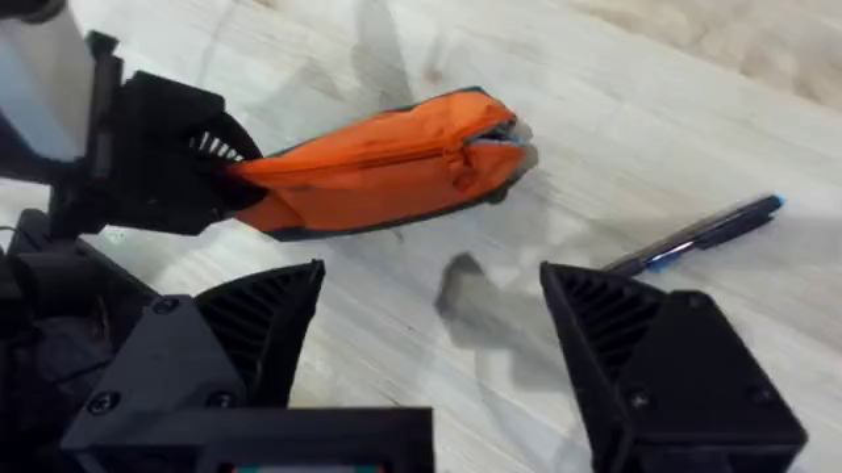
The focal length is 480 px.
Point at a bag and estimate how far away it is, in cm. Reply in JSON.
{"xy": [382, 171], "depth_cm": 30.7}
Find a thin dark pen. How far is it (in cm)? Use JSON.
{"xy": [696, 233], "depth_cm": 32.4}
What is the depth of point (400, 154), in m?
0.296
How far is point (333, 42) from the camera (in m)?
0.409
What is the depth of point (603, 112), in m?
0.347
